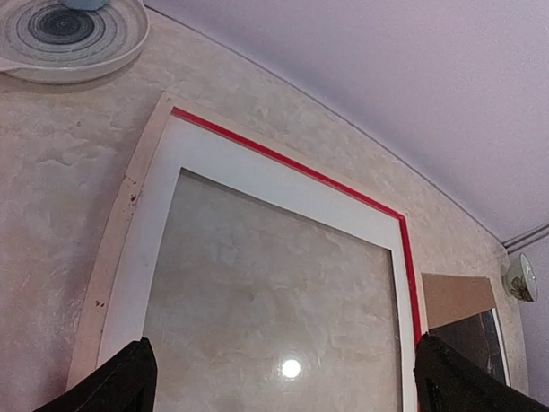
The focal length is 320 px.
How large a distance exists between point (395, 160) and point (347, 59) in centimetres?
18.3

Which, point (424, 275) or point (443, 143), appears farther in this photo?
point (443, 143)

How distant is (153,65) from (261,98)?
133 millimetres

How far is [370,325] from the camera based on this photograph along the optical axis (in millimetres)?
295

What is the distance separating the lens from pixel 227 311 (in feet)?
0.735

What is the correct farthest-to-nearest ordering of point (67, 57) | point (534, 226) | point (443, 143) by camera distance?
point (534, 226), point (443, 143), point (67, 57)

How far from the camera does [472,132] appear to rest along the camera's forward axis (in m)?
0.464

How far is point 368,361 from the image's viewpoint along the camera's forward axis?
0.271 meters

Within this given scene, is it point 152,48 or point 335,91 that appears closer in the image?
point 152,48

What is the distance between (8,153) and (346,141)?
394 millimetres

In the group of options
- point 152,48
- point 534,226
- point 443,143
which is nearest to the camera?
point 152,48

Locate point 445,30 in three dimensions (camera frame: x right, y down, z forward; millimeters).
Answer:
(228, -236, 336)

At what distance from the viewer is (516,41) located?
0.316 metres

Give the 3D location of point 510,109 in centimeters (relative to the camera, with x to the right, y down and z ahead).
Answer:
(39.3, -16.1, 40.8)

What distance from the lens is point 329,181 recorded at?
1.155ft

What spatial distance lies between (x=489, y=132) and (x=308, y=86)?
1.081 feet

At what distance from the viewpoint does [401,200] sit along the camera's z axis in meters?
0.442

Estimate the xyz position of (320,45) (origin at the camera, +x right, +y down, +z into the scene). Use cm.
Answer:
(6.2, -21.7, 38.9)

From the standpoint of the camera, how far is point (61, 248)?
176 millimetres

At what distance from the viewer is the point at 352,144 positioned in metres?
0.433

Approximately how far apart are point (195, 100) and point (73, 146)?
0.447 ft

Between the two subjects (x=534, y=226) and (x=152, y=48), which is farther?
(x=534, y=226)

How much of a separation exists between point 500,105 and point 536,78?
83 mm
